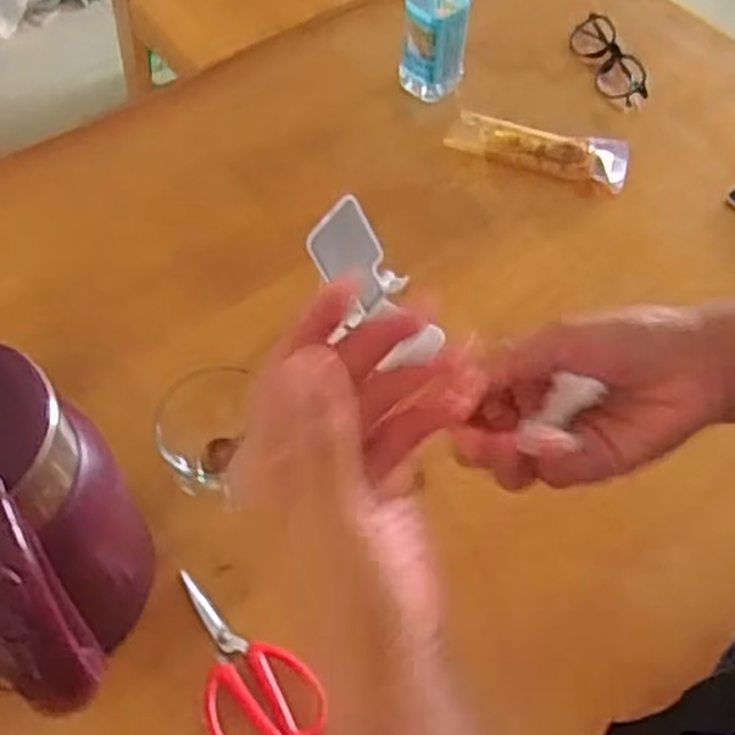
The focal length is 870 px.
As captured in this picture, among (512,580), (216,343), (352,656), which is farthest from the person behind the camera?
(216,343)

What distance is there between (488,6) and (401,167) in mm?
311

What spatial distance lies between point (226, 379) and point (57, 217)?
313 millimetres

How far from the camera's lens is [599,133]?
3.140 feet

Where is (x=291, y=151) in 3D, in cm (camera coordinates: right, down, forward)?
(-7.8, -22.7, 90.1)

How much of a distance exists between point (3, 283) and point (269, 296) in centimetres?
26.1

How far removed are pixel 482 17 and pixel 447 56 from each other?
17.1cm

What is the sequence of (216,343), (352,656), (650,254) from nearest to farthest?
(352,656)
(216,343)
(650,254)

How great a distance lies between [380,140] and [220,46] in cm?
91.4

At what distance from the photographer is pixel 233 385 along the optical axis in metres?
0.70

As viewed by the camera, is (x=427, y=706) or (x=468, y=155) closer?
(x=427, y=706)

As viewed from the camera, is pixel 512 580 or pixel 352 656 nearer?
pixel 352 656

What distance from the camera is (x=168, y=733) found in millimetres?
594

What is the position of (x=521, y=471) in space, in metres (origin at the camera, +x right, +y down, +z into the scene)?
(0.071, 0.046, 0.401)

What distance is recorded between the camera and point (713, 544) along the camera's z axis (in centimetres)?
67.1

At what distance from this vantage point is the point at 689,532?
672 mm

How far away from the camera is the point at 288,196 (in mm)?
868

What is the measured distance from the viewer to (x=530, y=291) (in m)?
0.83

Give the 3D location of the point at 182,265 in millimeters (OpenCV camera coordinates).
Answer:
(-177, -101, 838)

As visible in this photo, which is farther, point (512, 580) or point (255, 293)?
point (255, 293)

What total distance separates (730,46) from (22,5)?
6.772 ft

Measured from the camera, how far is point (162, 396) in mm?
714

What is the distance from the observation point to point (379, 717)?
0.30 meters
